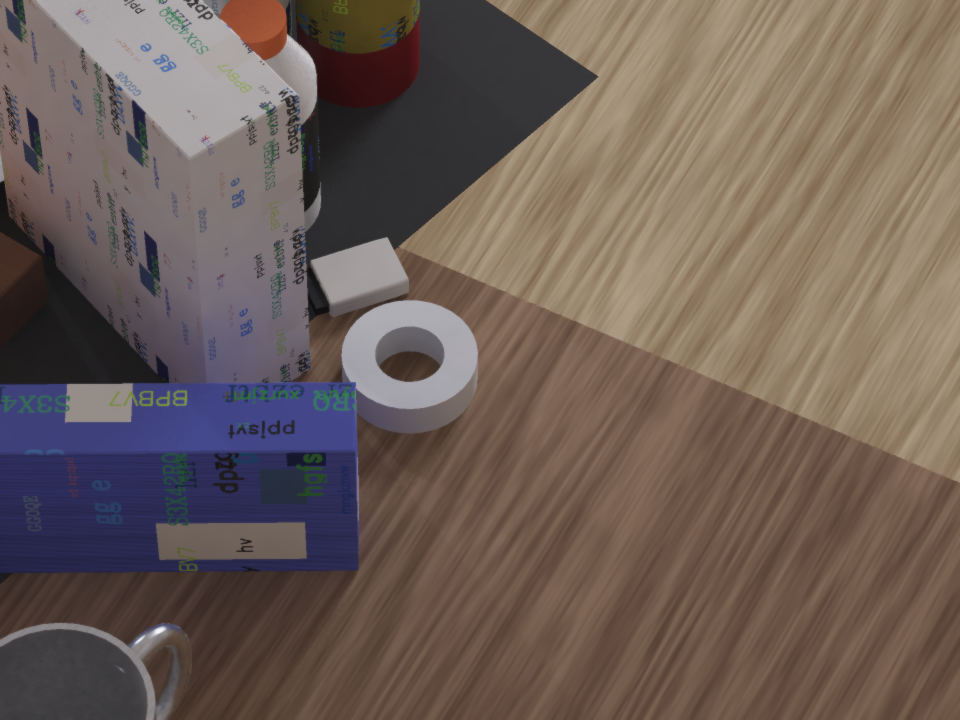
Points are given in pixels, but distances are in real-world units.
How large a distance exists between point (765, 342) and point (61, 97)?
3.499ft

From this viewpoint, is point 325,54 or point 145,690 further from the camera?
point 325,54

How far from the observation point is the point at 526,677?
1695 millimetres

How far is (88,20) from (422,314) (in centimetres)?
22.8

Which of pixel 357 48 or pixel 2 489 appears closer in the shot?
pixel 2 489

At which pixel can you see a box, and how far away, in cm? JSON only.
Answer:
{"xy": [161, 180], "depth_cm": 165.7}

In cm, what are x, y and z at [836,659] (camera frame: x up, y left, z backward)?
(-13.2, -15.7, -170.3)

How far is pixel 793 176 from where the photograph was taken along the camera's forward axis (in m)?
2.785

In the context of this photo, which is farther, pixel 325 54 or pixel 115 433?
pixel 325 54

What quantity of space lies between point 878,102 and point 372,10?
104.9cm

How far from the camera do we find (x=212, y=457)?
1.656 m

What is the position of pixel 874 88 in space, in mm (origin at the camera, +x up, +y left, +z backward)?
(199, -289, -2836)

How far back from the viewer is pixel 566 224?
9.043ft

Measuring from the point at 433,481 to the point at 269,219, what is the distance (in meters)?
0.153

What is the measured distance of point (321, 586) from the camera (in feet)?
5.653

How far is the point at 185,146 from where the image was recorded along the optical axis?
1622 mm

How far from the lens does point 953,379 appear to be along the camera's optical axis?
267.7cm

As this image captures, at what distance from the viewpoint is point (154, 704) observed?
1564 millimetres
